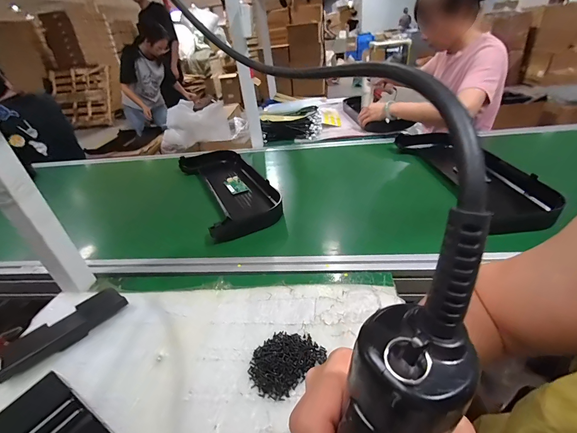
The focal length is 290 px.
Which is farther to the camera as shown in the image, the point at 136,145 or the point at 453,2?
the point at 136,145

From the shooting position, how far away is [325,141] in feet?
3.613

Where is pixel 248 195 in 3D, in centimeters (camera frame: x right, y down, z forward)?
(-11.2, -5.7, 79.5)

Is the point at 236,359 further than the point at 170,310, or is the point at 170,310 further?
the point at 170,310

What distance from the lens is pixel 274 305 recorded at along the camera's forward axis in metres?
0.451

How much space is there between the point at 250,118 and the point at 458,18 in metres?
0.804

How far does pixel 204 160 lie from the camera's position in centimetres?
102.2

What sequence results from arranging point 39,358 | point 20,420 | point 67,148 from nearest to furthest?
1. point 20,420
2. point 39,358
3. point 67,148

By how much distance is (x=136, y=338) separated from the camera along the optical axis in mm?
428

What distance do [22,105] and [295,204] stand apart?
1533mm

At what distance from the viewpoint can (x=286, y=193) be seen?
93.2 cm

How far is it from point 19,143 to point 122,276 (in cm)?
138.0

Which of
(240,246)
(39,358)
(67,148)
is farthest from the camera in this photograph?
(67,148)

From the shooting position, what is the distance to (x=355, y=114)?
4.087 feet

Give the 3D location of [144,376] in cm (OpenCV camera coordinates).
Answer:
(-18.9, 21.0, 37.7)

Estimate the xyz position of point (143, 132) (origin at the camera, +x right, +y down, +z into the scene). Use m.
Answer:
(-1.212, -0.706, 2.408)

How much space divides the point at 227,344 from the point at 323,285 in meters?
0.174

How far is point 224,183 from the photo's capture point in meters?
0.856

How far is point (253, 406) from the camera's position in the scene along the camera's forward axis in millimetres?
333

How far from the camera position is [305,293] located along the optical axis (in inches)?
18.42

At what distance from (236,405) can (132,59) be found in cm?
267.8

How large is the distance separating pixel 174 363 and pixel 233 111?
2575mm

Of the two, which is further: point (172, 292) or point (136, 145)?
point (136, 145)
